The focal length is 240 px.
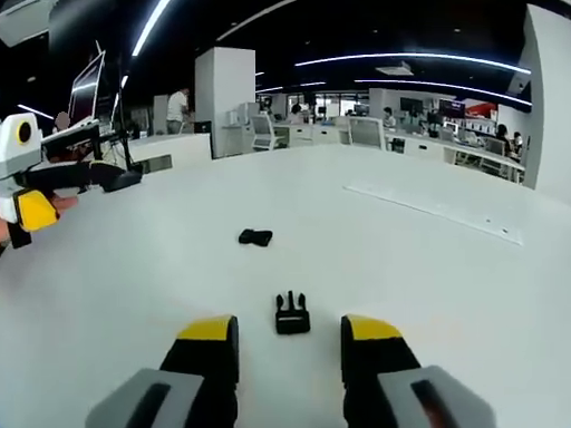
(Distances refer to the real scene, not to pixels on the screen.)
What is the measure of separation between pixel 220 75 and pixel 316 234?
551.0 centimetres

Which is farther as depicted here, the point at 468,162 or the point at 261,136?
the point at 261,136

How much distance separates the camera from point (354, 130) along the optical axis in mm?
2409

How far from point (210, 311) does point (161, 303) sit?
39 mm

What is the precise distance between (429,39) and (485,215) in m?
4.51

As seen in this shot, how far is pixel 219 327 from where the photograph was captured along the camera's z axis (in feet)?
0.31

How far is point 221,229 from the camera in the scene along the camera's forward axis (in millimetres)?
249

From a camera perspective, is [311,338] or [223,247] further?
[223,247]

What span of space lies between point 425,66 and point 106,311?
19.031 ft

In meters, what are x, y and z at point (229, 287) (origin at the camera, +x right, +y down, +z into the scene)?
(-0.041, 0.053, 0.162)

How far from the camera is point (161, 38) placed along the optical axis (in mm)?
3192

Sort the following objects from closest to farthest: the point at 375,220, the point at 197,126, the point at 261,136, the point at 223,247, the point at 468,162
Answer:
the point at 223,247 → the point at 375,220 → the point at 468,162 → the point at 261,136 → the point at 197,126

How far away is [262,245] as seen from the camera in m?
0.21

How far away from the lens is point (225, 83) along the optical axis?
4612 millimetres

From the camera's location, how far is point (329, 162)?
597mm

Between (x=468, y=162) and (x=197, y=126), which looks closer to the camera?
(x=468, y=162)

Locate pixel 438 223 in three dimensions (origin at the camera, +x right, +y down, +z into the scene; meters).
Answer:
(0.192, 0.011, 0.249)

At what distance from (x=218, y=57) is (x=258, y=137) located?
256.9 centimetres

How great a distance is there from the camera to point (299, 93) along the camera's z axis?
5213mm

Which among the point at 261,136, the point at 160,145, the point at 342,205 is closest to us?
the point at 342,205

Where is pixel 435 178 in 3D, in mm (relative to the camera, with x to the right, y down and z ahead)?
(351, -84, 466)

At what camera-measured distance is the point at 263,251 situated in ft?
0.68

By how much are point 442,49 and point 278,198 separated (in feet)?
16.22
